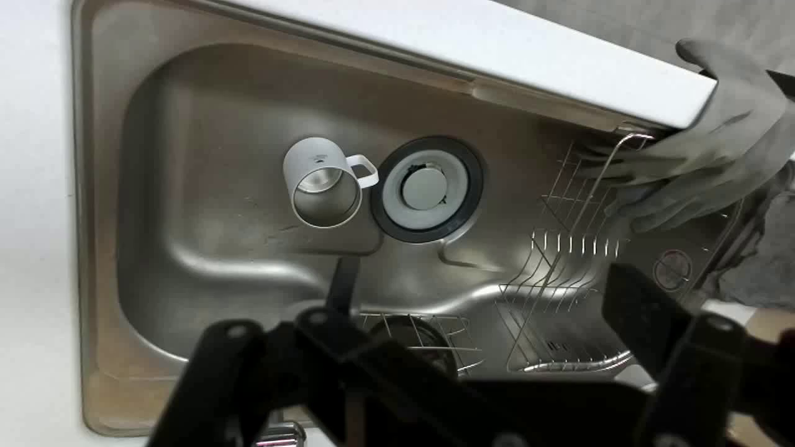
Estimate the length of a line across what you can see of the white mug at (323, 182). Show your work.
Physical size: about 11.7 cm
Endpoints: (285, 155), (359, 207)
Size in the image = sqrt((359 - 285)^2 + (207 - 155)^2) = 90 px
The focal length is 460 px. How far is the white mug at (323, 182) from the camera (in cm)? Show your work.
Depth = focal length * physical size / size in the image = 460 * 11.7 / 90 = 59.8 cm
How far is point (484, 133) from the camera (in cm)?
67.4
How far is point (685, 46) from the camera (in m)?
0.516
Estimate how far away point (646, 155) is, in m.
0.544
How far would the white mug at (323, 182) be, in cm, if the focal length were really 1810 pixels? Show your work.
Depth = focal length * physical size / size in the image = 1810 * 11.7 / 90 = 235.3 cm
